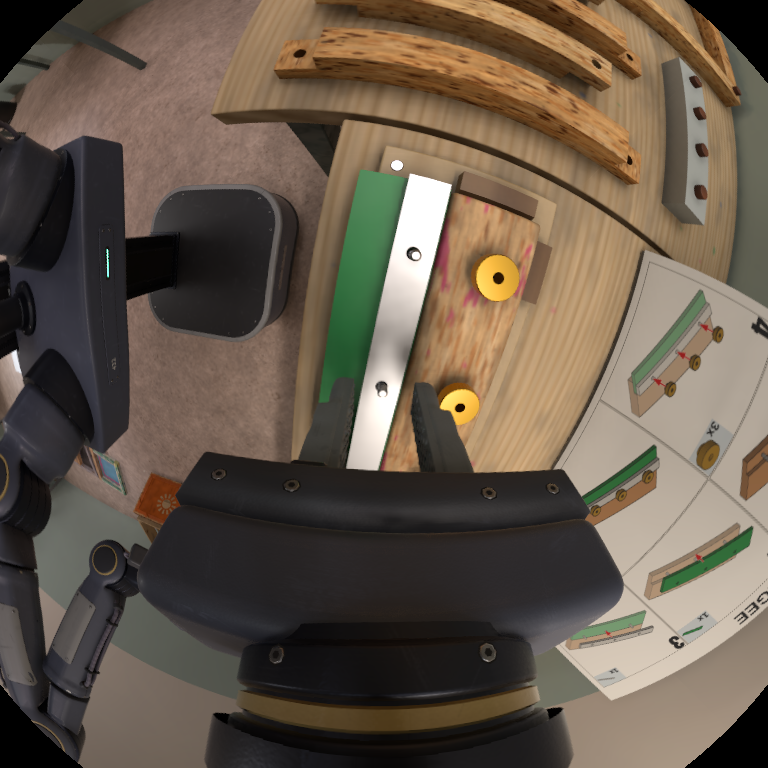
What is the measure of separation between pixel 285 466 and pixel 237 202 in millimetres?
856

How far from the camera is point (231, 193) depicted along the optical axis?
620mm

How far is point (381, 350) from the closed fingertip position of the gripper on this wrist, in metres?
0.025

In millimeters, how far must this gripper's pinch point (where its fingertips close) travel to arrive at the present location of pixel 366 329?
39

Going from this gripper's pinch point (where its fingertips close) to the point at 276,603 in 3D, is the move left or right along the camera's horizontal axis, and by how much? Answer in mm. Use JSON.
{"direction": "left", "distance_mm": 18}

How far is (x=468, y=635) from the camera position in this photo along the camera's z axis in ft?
0.111

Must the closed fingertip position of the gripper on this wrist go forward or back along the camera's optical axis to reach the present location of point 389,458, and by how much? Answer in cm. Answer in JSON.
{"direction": "forward", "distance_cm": 4.4}

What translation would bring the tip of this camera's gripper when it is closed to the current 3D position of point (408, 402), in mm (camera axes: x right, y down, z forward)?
(16, 5, 24)

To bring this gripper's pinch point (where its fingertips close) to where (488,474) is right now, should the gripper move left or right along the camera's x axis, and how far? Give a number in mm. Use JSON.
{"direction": "right", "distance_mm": 30}

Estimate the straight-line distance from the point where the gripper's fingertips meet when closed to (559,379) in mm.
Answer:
161

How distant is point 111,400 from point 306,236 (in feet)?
2.709

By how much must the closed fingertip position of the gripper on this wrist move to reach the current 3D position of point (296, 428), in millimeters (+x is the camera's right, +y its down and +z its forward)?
(-73, 31, 73)

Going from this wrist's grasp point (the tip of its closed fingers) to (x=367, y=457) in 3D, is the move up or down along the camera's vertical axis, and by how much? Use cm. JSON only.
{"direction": "down", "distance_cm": 4.4}

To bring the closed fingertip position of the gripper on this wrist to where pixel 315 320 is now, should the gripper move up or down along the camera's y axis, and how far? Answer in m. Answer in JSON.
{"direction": "up", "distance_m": 0.051}

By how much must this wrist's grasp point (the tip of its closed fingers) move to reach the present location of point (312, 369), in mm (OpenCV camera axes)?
(-53, -17, 50)

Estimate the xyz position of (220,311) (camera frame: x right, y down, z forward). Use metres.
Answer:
(-0.491, -0.218, 0.771)

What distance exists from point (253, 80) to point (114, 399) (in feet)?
1.417

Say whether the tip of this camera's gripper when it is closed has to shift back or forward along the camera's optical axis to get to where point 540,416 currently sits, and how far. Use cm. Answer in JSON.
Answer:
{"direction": "forward", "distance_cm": 7.2}

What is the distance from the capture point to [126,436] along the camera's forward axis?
129.5cm

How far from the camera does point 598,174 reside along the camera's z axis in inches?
5.64
